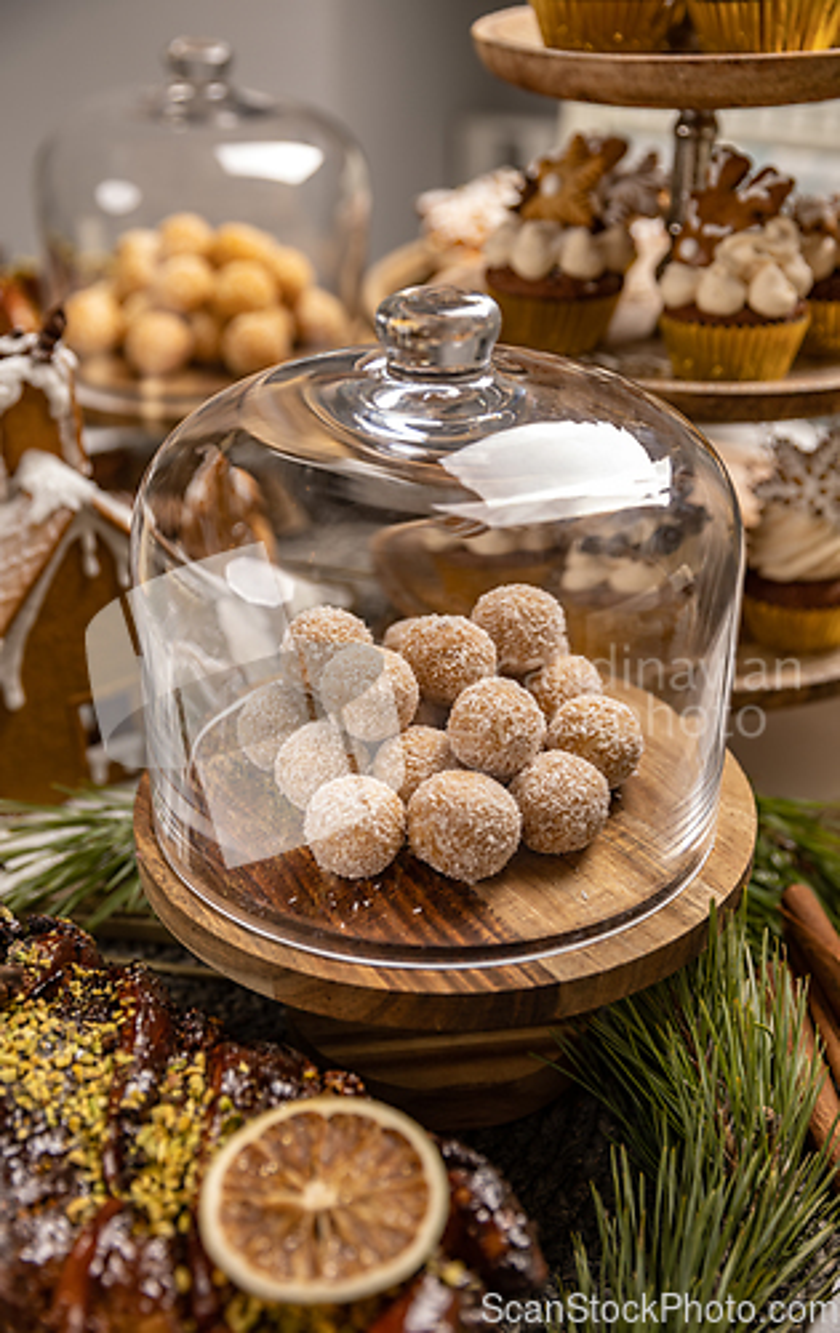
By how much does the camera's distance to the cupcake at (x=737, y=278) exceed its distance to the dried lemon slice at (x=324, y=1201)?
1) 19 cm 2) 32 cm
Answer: 2
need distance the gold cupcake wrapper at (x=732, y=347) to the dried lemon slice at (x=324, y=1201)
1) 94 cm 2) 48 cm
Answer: 2
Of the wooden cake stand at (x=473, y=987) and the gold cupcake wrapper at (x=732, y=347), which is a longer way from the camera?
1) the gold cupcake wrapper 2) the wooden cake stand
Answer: 1
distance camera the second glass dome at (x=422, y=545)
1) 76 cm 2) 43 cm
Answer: 1
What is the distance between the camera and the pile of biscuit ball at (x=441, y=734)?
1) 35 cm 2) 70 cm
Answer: 2
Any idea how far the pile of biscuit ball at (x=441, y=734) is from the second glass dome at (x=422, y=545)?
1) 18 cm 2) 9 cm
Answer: 2
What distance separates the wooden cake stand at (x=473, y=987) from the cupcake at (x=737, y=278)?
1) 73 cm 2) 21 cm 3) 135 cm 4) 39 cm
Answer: 4
